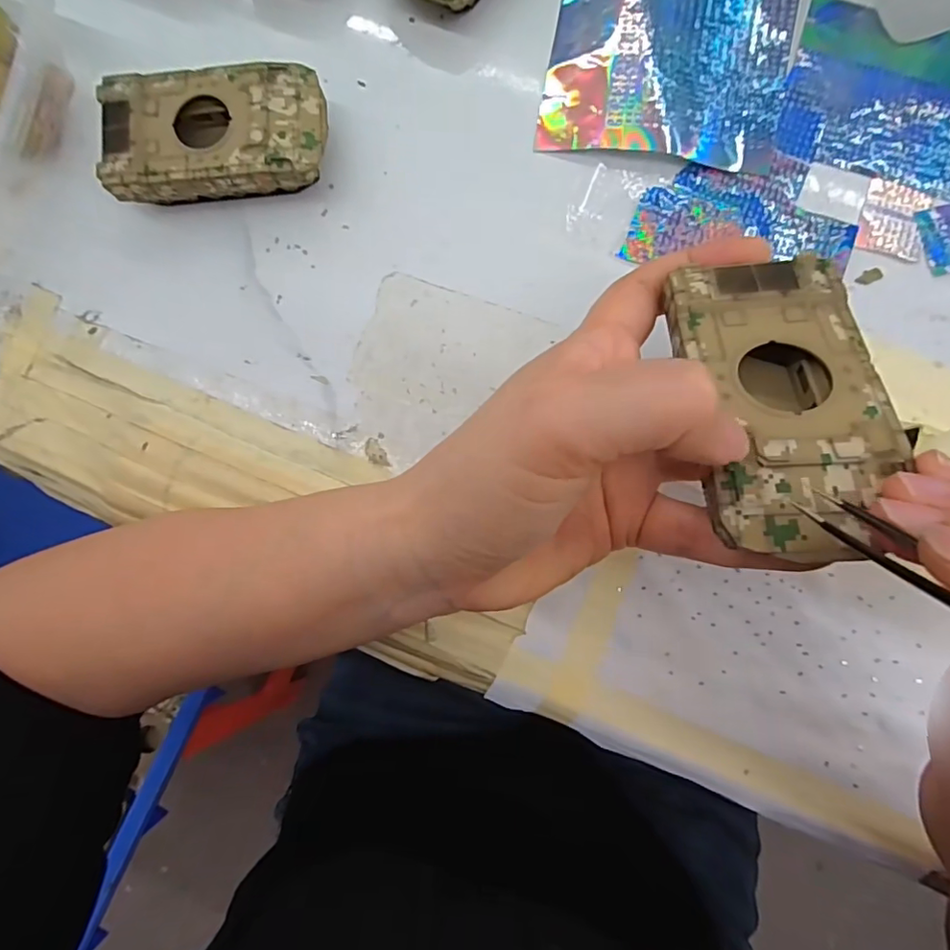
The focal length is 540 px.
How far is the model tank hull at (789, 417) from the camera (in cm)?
15.5
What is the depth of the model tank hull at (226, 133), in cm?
24.2
